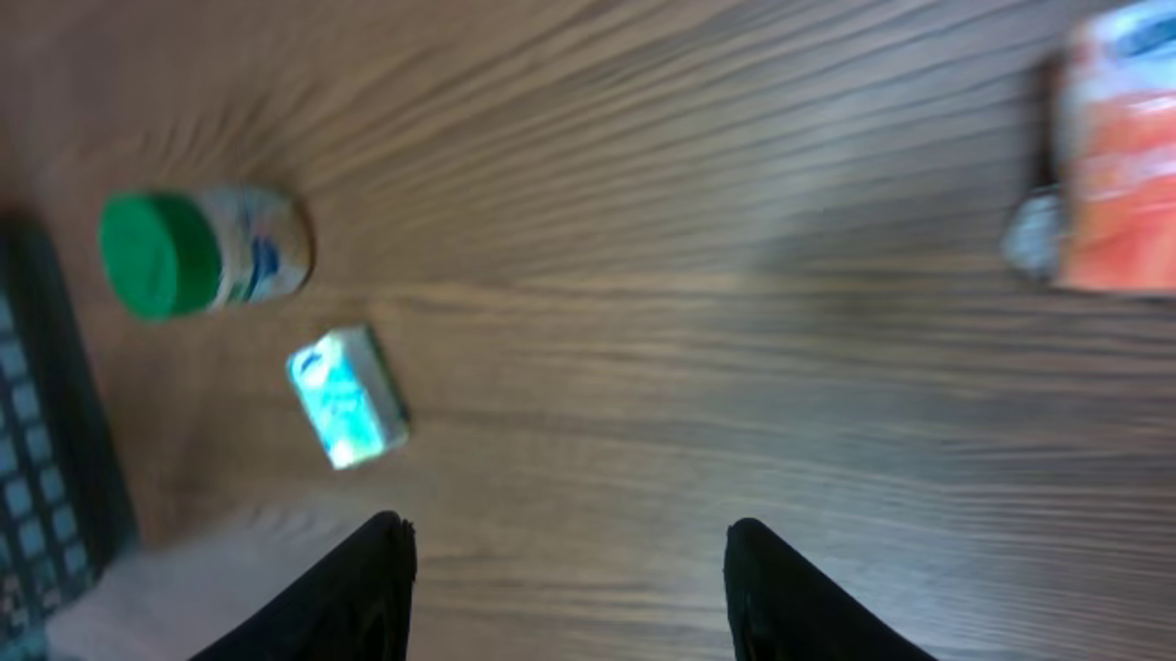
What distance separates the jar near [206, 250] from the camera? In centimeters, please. roughly 30.2 centimeters
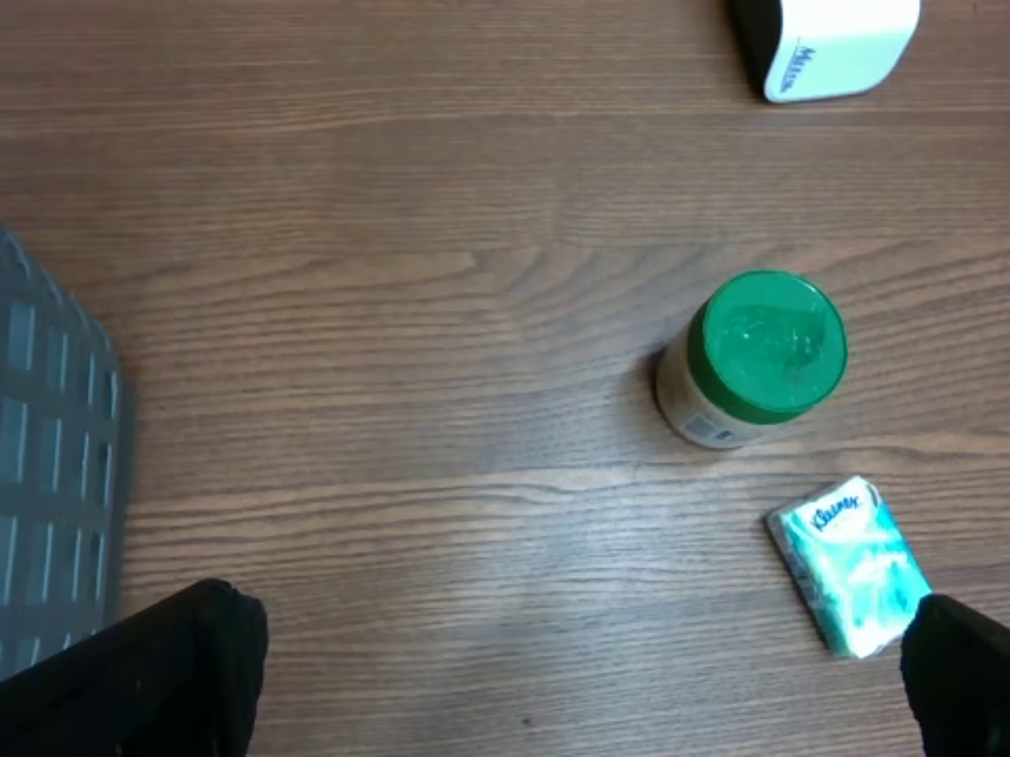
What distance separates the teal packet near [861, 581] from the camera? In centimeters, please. roughly 32.3 centimeters
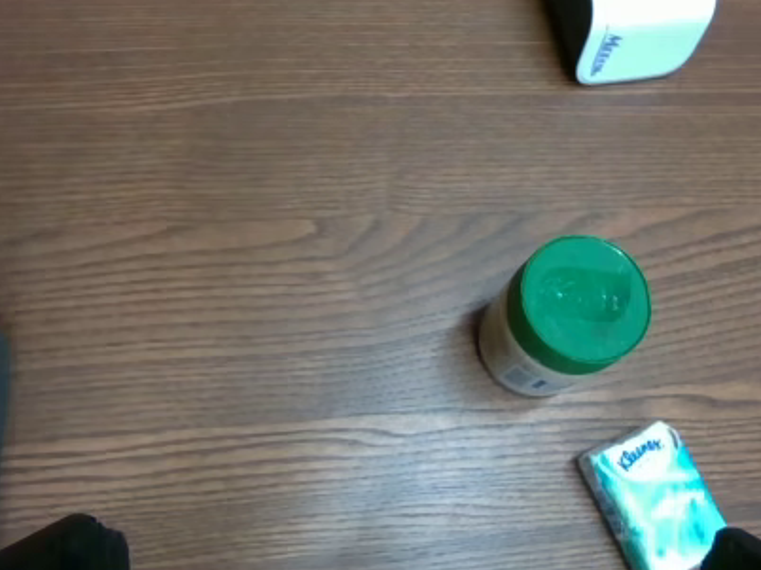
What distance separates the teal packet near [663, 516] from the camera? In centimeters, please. roughly 32.3 centimeters
